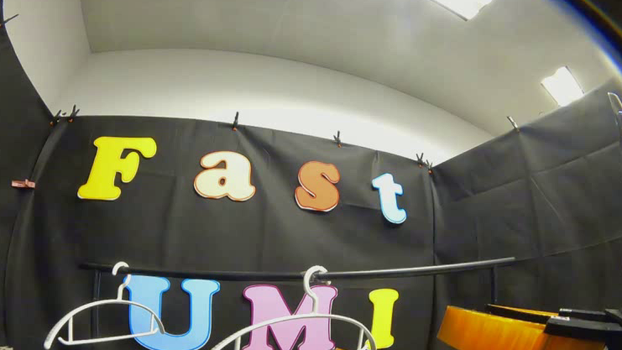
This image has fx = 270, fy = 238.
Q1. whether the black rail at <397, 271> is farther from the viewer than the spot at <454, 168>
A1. No.

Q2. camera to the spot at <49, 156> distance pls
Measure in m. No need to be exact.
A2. 0.76

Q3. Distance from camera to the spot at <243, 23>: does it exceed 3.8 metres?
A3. No.

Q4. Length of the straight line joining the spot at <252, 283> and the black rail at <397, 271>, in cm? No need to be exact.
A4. 56

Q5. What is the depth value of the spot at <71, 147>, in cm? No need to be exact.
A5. 83

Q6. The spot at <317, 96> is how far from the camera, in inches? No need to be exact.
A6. 89

